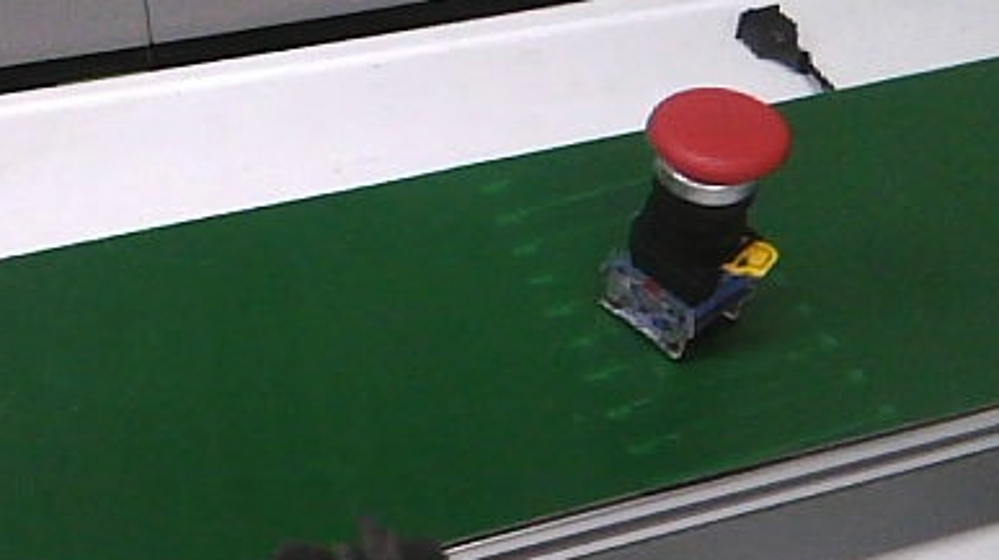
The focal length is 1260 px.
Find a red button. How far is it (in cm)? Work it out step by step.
Location: (721, 135)
Edges: (649, 136), (791, 136)
Apparent size = 791 - 649 = 142 px
True size ≈ 3.6 cm
Distance = focal length × true size / apparent size = 1260 × 3.6 / 142 = 31.9 cm
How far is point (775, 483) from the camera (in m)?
0.36
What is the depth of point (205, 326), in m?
0.40
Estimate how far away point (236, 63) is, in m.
0.60
